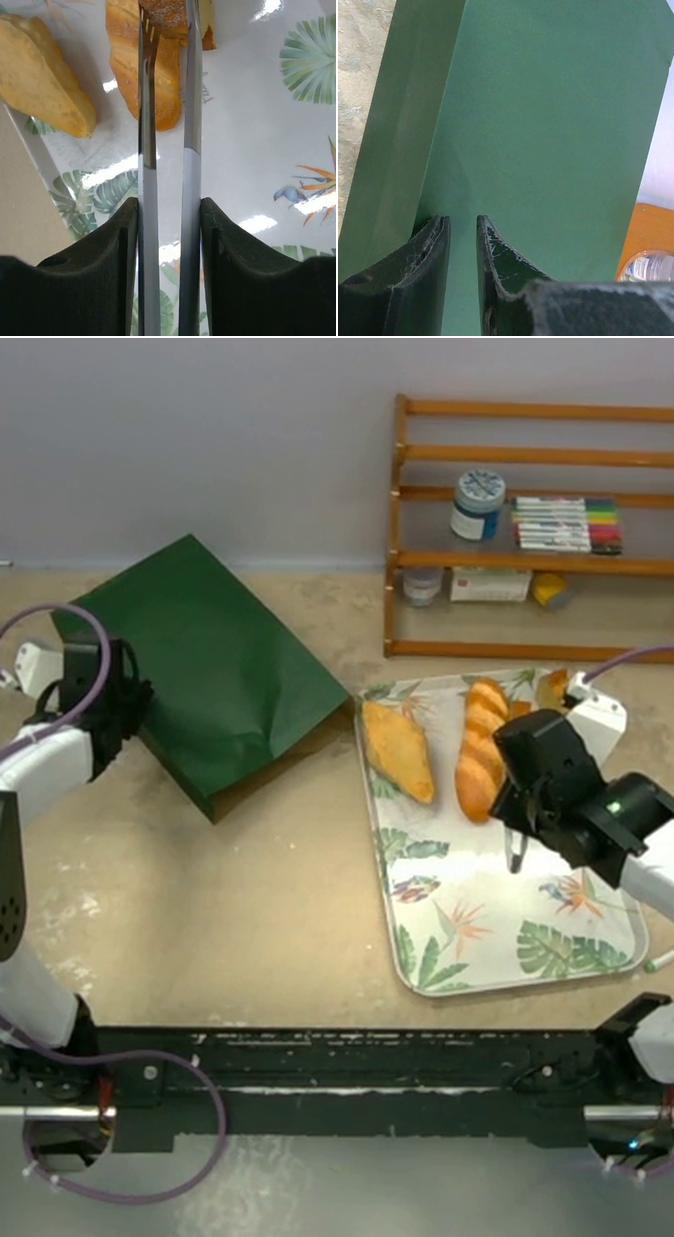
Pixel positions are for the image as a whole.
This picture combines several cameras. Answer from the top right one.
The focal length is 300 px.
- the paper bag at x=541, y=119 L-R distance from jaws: 47 mm to the right
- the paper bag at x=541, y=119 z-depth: 186 mm
